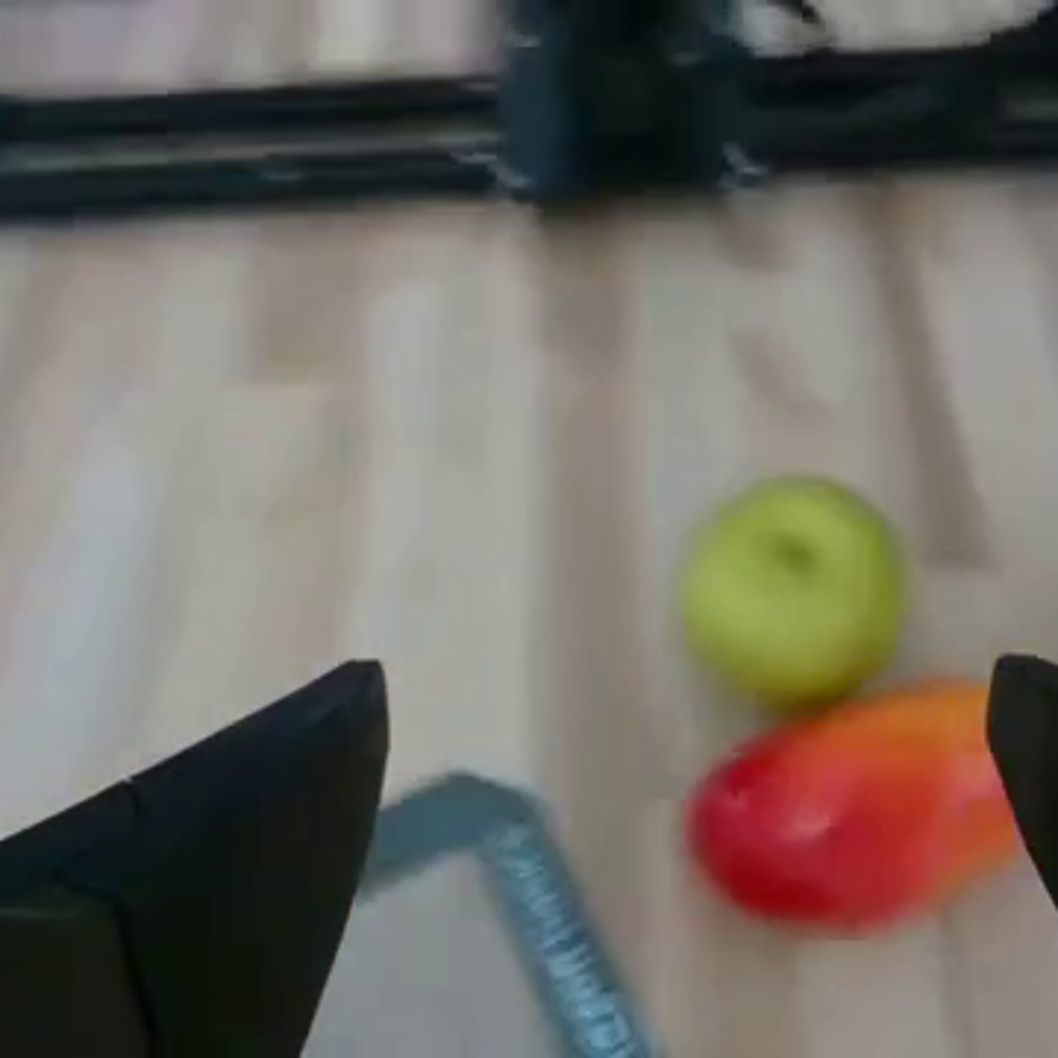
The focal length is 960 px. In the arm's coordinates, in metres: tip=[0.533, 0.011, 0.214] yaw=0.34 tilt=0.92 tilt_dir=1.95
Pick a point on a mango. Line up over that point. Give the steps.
Mango: at (856, 800)
Going straight down, the gripper lands at: (674, 975)
Gap right in the picture ≈ 0.051 m
Gap up in the picture ≈ 0.037 m
Picture right, in the arm's axes = (cos(yaw), sin(yaw)) = (cos(0.34), sin(0.34)) = (0.943, 0.333)
Picture up, in the arm's axes = (-sin(yaw), cos(yaw)) = (-0.333, 0.943)
Move = gap right × picture right + gap up × picture up = 0.051 × (0.943, 0.333) + 0.037 × (-0.333, 0.943) = (0.036, 0.052) m
Goal = tip + move = (0.533, 0.011) + (0.036, 0.052) = (0.569, 0.063) m
Length of the move = √(0.036² + 0.052²) = 0.063 m
Lined up already (within 0.02 m)? 0.063 ≥ 0.02, so no
